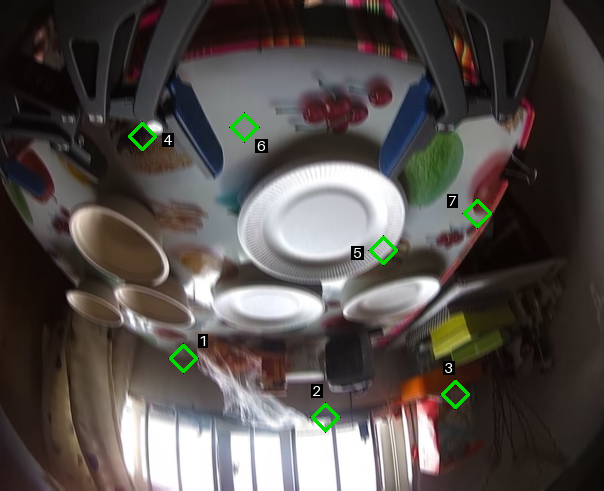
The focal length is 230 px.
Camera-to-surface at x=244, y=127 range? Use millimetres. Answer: 160 millimeters
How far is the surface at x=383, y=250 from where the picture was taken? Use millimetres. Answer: 267 millimeters
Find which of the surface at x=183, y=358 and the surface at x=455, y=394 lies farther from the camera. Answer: The surface at x=183, y=358
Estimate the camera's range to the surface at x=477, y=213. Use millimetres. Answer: 244 millimeters
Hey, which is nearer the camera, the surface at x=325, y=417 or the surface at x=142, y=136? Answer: The surface at x=142, y=136
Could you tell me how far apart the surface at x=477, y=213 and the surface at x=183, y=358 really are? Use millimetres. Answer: 943 millimeters
